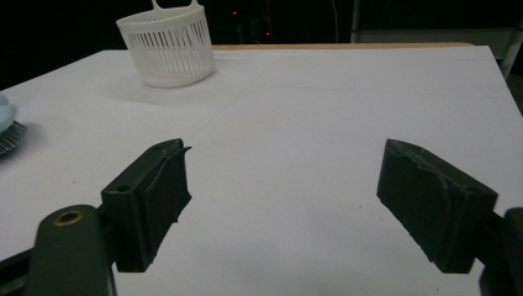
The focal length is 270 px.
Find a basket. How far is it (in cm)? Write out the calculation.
Position in the image: (168, 52)
Edge pixels: (129, 51), (208, 35)
Span in pixels = √((208 − 129)² + (51 − 35)²) = 81 px
True span ≈ 11.5 cm
Depth = focal length × true span / span in pixels = 270 × 11.5 / 81 = 38.3 cm
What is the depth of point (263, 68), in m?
0.415
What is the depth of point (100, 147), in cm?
28.7
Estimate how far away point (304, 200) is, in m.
0.190
